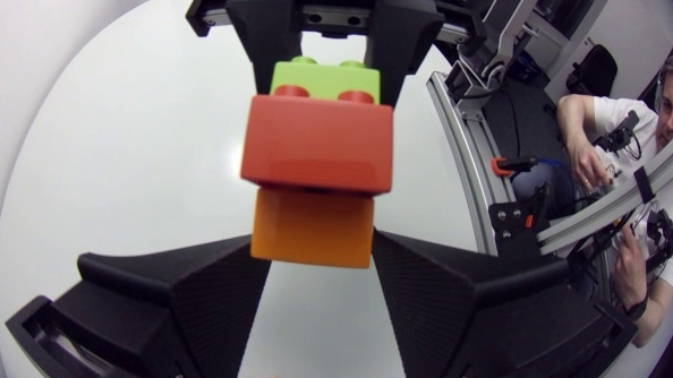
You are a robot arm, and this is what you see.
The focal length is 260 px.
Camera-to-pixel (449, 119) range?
About 40.6 cm.
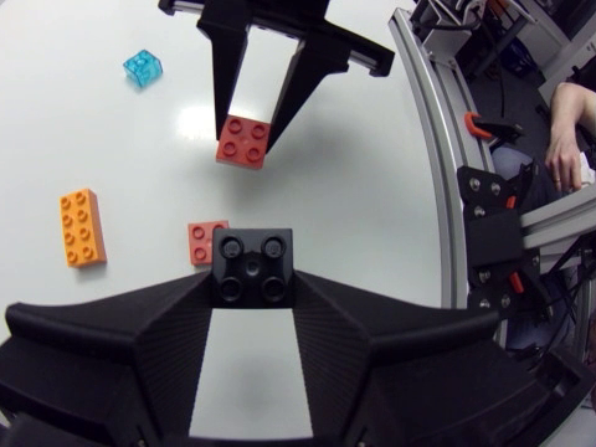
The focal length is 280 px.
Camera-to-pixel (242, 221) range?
About 23.2 cm.
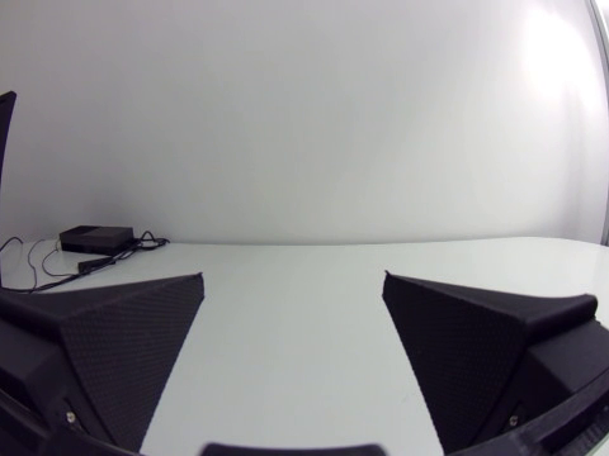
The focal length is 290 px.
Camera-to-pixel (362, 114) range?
About 72.3 cm.
